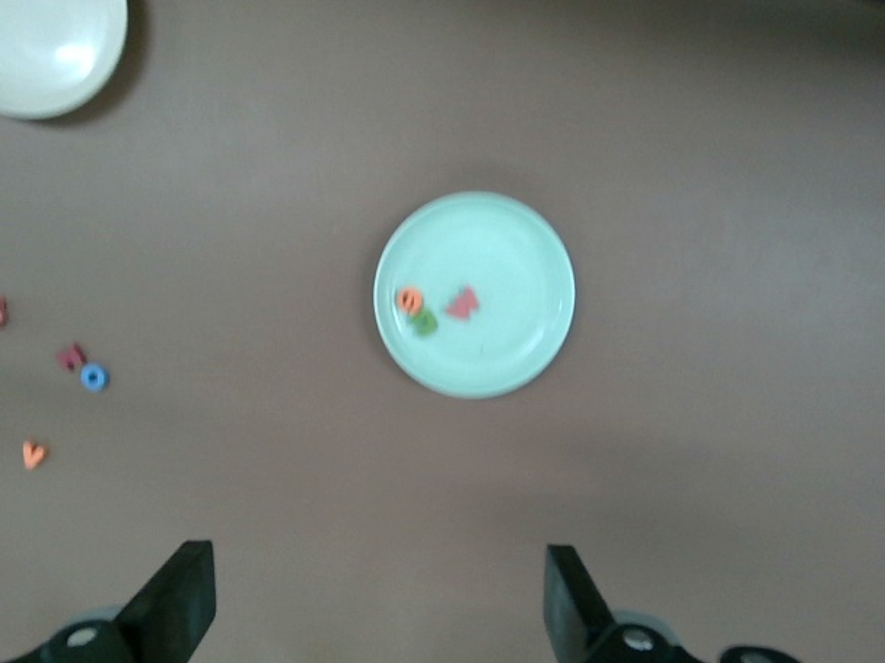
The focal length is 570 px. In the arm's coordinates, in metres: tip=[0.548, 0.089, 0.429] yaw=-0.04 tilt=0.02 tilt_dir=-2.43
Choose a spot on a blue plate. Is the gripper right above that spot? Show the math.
Blue plate: at (474, 261)
Going straight down, the gripper lands at: (413, 358)
Gap right in the picture ≈ 0.063 m
Gap up in the picture ≈ 0.098 m
Picture right, in the arm's axes = (cos(yaw), sin(yaw)) = (cos(-0.04), sin(-0.04)) = (0.999, -0.040)
Picture up, in the arm's axes = (-sin(yaw), cos(yaw)) = (0.040, 0.999)
Move = gap right · picture right + gap up · picture up = 0.063 · (0.999, -0.040) + 0.098 · (0.040, 0.999) = (0.067, 0.095) m
New position = tip + move = (0.548, 0.089) + (0.067, 0.095) = (0.615, 0.184) m
Length of the move = √(0.067² + 0.095²) = 0.116 m
Lined up (within 0.02 m)? 0.116 ≥ 0.02, so no
